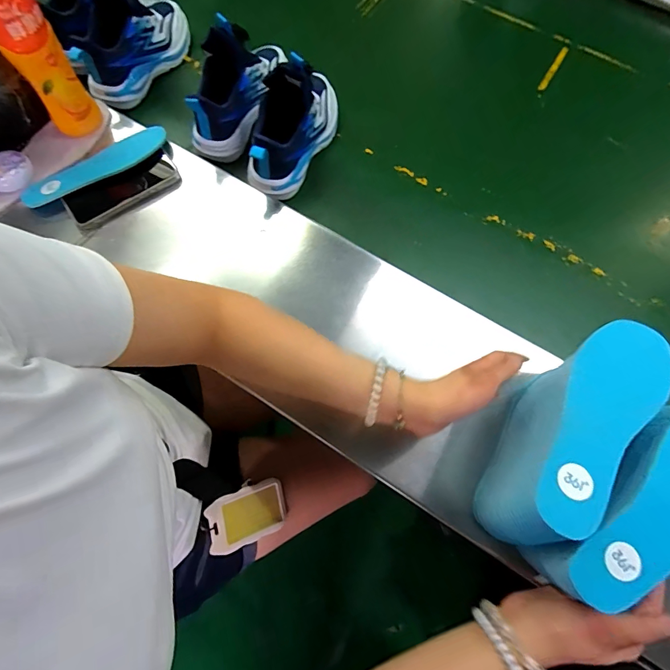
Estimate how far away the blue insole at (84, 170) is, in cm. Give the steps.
Edges: (24, 205), (166, 134)
Real size parallel to the image plane ≈ 21.8 cm
Size in pixels = √((166 - 24)² + (205 - 134)²) = 159 px
Focal length ≈ 380 px
Depth = focal length × real size / size in pixels = 380 × 21.8 / 159 = 52.1 cm
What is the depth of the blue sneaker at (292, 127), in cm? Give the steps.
Edges: (310, 66), (275, 199)
Real size parallel to the image plane ≈ 19.4 cm
Size in pixels = √((310 - 275)² + (199 - 66)²) = 138 px
Depth = focal length × real size / size in pixels = 380 × 19.4 / 138 = 53.4 cm
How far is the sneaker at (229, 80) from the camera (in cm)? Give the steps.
Edges: (248, 34), (195, 150)
Real size parallel to the image plane ≈ 18.4 cm
Size in pixels = √((248 - 195)² + (150 - 34)²) = 128 px
Depth = focal length × real size / size in pixels = 380 × 18.4 / 128 = 54.6 cm
